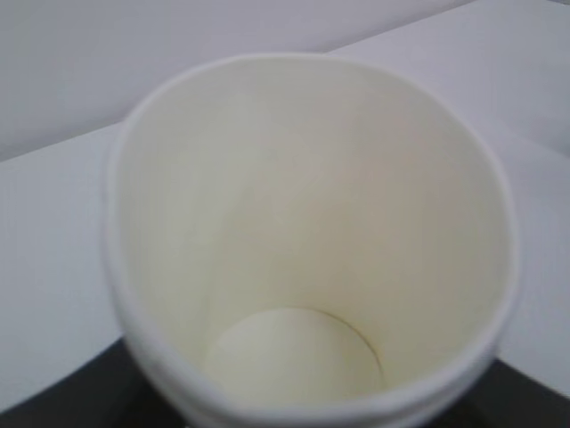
[INFO] the spot at (42, 379) depth: 9 inches
[INFO] distance camera to the spot at (555, 201): 12 inches
[INFO] the spot at (119, 111) z distance from camera: 17 inches
[INFO] the spot at (409, 49) distance from viewpoint: 20 inches
[INFO] the spot at (482, 135) depth: 15 inches
[INFO] point-to-point distance the spot at (42, 379)–the spot at (555, 201): 13 inches
[INFO] depth at the spot at (12, 192): 13 inches
